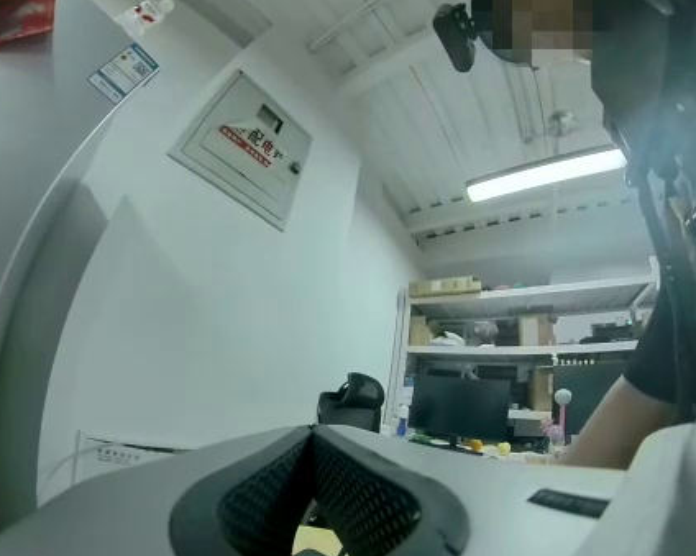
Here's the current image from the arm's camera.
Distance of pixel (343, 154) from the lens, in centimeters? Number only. 135.4
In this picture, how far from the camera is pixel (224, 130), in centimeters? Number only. 73.7
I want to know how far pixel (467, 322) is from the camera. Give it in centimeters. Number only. 231.0
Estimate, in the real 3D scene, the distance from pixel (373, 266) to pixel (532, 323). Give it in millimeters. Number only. 1367
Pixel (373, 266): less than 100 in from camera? yes
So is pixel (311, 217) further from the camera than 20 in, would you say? yes
